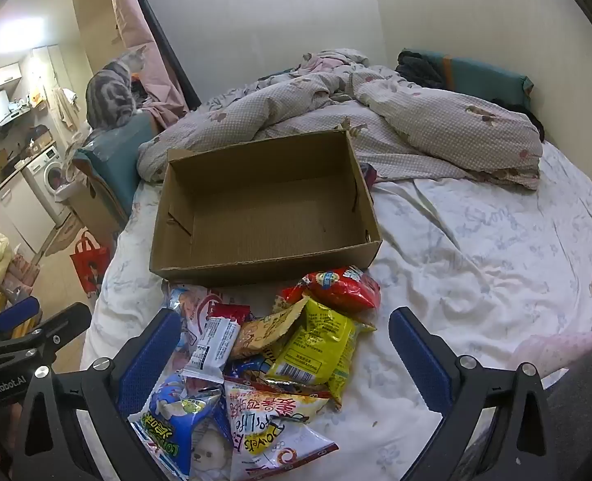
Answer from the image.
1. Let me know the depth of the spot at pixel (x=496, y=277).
10.2 inches.
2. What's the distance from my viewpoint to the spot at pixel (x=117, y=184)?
21.7 inches.
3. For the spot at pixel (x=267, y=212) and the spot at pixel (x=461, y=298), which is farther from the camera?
The spot at pixel (x=267, y=212).
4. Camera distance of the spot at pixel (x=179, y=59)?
45.6 inches.
